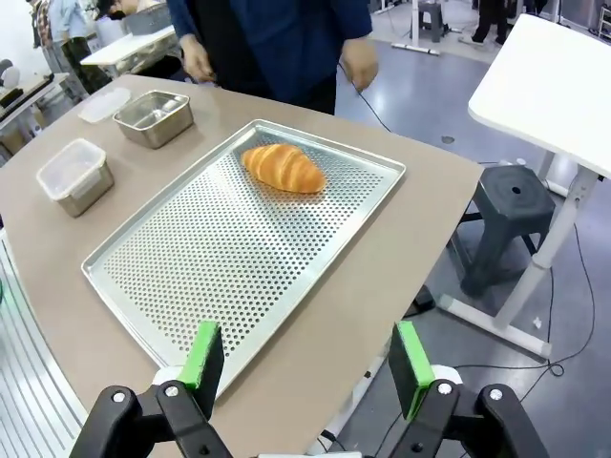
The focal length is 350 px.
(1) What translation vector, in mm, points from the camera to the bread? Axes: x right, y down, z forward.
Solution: -34, -95, 467
